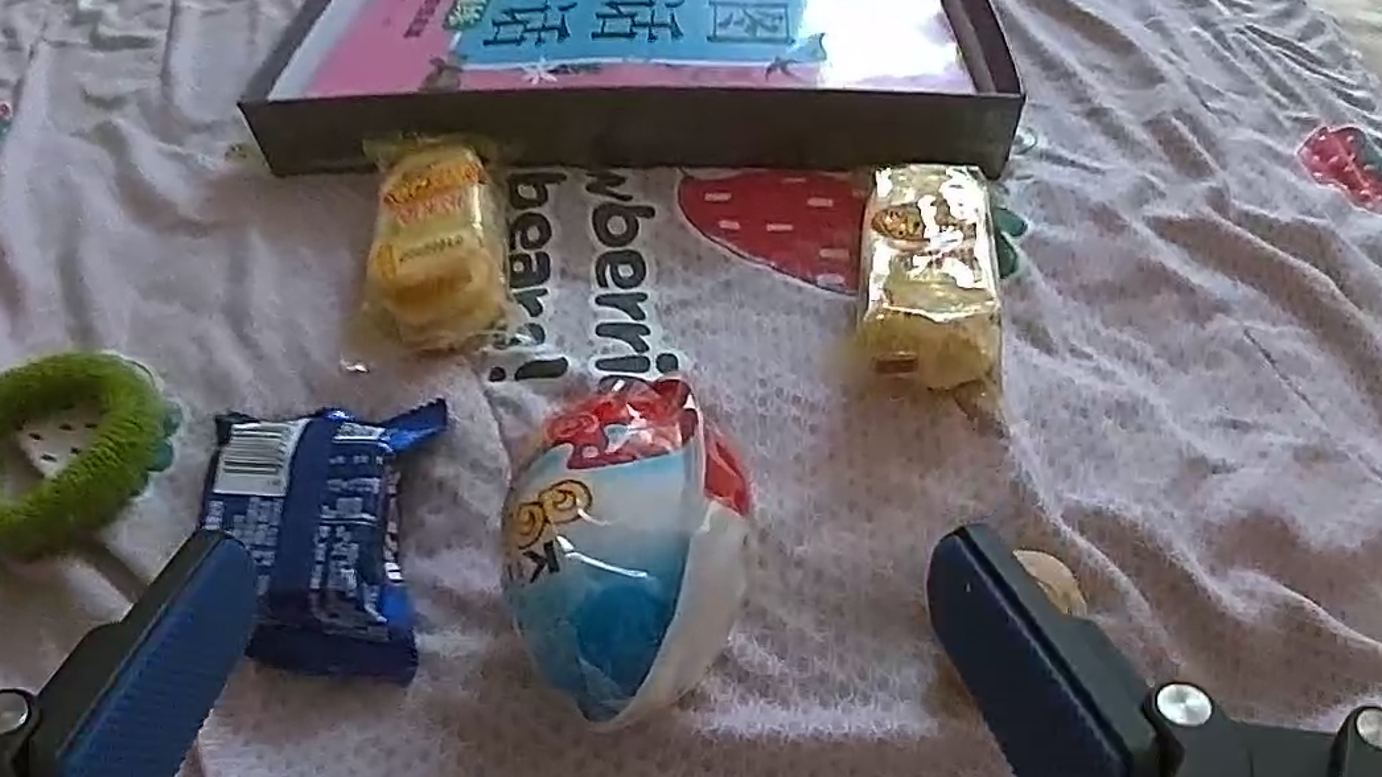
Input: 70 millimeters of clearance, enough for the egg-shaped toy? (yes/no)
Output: Yes
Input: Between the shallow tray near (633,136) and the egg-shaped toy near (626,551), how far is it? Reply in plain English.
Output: They're about 183 millimeters apart.
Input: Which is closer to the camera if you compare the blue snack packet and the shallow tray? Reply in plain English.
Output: Pretty sure it's the blue snack packet.
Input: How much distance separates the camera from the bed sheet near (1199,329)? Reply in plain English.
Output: Looks like 209 millimeters.
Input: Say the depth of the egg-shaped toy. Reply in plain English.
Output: The egg-shaped toy sits about 135 millimeters away.
